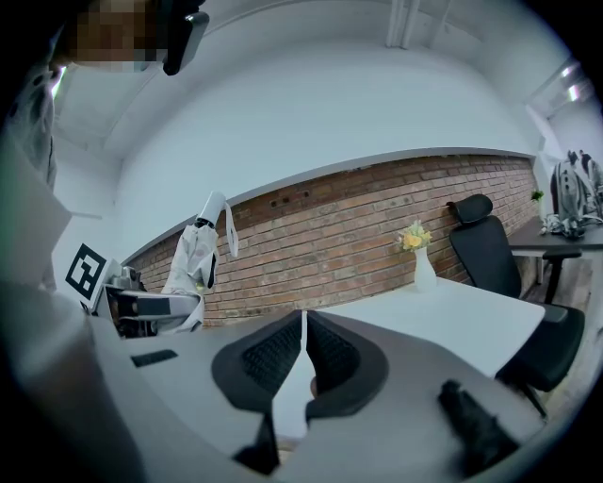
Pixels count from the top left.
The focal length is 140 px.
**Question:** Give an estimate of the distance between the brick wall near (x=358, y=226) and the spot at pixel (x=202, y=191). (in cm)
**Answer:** 91.7 cm

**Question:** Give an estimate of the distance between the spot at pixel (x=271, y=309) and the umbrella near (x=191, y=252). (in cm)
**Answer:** 72.6 cm

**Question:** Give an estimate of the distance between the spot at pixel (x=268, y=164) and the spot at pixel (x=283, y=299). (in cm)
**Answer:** 72.5 cm

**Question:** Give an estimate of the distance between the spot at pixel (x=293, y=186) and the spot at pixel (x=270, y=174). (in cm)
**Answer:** 16.7 cm

